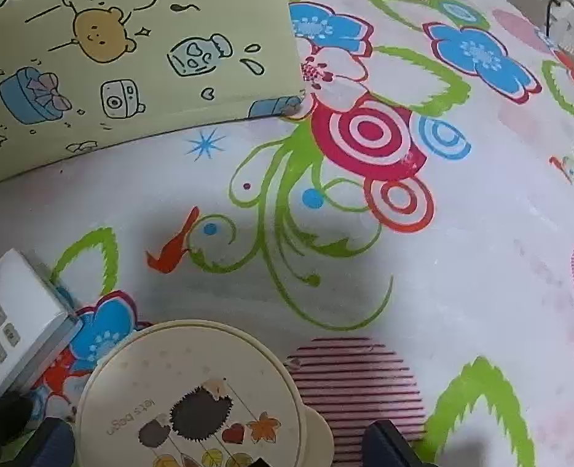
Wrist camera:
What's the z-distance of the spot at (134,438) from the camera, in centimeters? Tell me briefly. The camera is separated from the spot at (134,438) by 9.5 centimeters.
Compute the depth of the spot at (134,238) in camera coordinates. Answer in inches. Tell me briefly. Measured from the camera, the spot at (134,238) is 5.7 inches away.
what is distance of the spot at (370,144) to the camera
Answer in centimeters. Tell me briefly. The spot at (370,144) lies at roughly 16.7 centimeters from the camera.
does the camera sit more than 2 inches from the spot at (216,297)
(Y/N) Y
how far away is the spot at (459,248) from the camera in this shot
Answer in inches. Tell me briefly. The spot at (459,248) is at a depth of 5.6 inches.
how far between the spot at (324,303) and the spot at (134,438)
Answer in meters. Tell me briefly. Measured in 3D, the distance from the spot at (324,303) to the spot at (134,438) is 0.078 meters.
